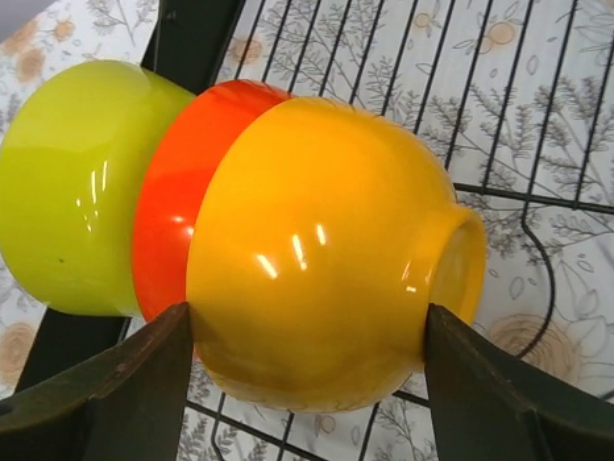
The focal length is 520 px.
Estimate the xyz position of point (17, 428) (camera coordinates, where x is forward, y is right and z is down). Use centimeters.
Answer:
(6.0, -3.4, 2.3)

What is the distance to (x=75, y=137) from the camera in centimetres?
18.4

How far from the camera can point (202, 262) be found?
13.9 centimetres

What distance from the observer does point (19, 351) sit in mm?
330

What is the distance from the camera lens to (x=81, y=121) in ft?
0.612

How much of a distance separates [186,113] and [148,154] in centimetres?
2.7

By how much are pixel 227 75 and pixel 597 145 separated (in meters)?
0.206

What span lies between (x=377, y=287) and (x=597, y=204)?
0.372 feet

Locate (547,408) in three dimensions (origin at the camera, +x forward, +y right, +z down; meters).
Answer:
(0.074, 0.035, 0.026)

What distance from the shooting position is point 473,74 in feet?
0.834

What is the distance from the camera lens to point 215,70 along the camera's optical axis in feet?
0.957

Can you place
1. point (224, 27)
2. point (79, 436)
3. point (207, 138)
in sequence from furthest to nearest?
point (224, 27)
point (207, 138)
point (79, 436)

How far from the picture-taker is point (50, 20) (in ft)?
1.342

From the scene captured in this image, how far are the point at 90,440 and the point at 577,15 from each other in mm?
264

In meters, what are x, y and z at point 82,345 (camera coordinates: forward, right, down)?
(0.241, -0.105, 0.054)

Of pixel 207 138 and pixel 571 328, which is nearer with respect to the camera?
pixel 207 138

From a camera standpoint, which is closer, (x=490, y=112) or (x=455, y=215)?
(x=455, y=215)

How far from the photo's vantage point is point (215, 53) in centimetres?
28.7

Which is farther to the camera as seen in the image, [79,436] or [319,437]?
[319,437]

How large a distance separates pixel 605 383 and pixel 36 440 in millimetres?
206

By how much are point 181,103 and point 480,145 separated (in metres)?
0.137

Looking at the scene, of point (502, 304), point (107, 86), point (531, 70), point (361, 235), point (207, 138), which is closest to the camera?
point (361, 235)

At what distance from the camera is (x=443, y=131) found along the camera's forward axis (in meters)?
0.253
